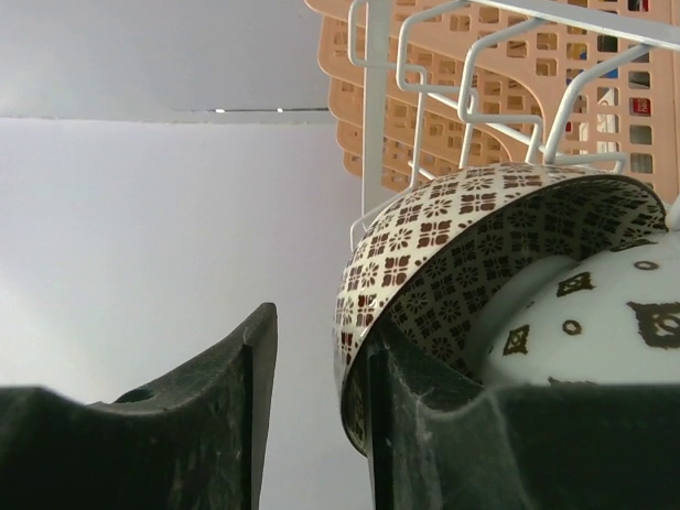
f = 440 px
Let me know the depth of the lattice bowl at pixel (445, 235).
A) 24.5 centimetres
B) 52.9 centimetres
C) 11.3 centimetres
C
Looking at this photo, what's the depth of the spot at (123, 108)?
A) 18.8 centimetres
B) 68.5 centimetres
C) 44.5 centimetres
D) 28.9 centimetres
B
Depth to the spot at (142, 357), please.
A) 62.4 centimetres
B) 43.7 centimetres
A
